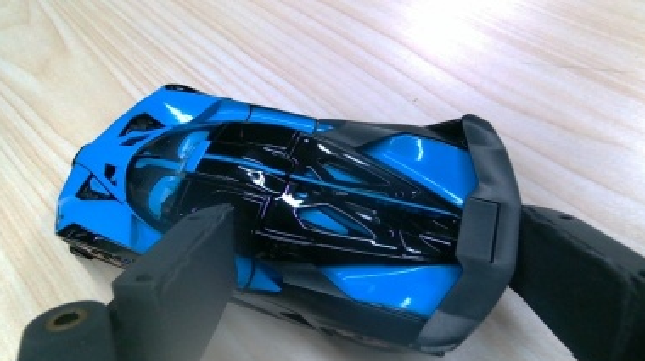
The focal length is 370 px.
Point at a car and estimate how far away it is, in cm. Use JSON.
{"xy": [375, 204], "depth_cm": 8.6}
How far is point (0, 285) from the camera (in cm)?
13.1
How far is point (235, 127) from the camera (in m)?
0.10
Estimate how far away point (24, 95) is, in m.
0.18
